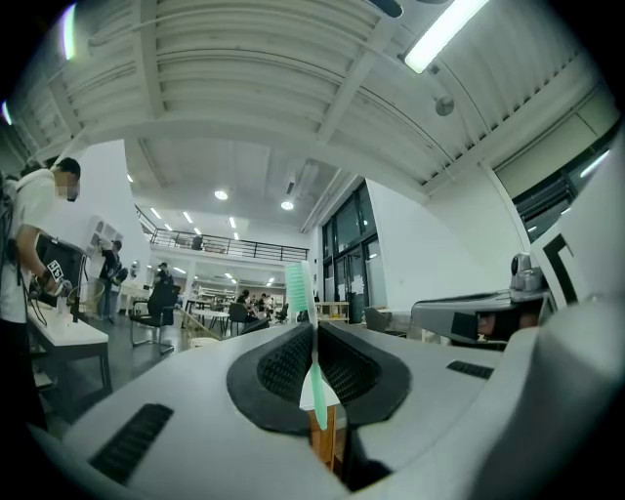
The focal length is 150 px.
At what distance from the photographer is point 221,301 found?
5402 mm

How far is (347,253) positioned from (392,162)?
10.674 ft

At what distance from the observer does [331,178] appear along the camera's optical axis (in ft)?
16.808

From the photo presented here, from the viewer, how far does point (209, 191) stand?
5.421 metres

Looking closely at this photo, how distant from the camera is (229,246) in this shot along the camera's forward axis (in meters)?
5.799

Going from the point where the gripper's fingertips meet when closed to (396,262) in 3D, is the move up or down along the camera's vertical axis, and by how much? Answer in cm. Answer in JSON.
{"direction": "down", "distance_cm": 18.7}

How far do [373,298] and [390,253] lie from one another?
1322mm

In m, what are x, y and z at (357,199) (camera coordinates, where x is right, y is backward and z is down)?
(1.419, -4.507, -1.604)

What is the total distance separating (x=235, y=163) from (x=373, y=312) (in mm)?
5914

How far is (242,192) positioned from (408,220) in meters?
6.144

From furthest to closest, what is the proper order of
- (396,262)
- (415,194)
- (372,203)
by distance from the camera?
(372,203) > (396,262) > (415,194)

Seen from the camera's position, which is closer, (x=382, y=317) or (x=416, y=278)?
(x=382, y=317)

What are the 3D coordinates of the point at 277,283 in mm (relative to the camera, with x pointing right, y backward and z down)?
(-1801, -7148, 1723)

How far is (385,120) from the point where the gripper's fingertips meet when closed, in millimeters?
1911

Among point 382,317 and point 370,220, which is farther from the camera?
point 370,220

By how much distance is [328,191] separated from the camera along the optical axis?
496.6 cm

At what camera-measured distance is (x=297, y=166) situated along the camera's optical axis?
178.06 inches

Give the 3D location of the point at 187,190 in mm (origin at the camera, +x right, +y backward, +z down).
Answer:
(-5713, -5170, -2640)

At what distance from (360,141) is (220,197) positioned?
556.2cm

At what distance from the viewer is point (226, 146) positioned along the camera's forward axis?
12.530ft

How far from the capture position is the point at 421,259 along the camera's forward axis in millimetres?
2090

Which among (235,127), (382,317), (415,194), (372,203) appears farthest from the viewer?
(372,203)

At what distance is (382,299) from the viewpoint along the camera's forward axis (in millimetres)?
3117

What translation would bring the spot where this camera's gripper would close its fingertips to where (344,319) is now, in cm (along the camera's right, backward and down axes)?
(57.1, -251.3, 129.4)

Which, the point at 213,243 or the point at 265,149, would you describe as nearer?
the point at 265,149

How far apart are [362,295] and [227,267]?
17.342 feet

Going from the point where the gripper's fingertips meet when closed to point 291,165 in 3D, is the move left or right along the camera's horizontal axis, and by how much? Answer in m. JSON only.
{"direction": "left", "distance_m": 0.745}
